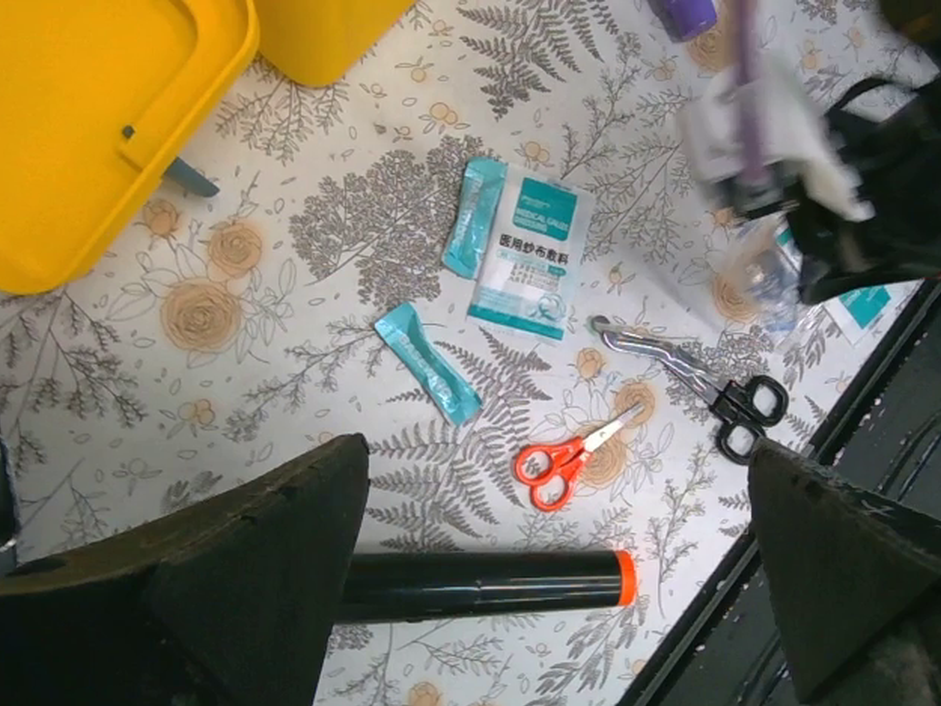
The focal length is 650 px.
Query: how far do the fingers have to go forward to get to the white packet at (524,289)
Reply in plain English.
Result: For the fingertips to be even with the white packet at (524,289), the arm must advance 208 mm.
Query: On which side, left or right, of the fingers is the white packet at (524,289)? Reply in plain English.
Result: The lateral correction needed for the white packet at (524,289) is to the left.
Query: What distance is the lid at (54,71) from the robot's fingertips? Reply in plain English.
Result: Distance from the claw tips to the lid at (54,71) is estimated at 271 mm.
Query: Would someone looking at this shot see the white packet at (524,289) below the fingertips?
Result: No.
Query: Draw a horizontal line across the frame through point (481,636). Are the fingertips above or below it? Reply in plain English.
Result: In the frame, the fingertips are above point (481,636).
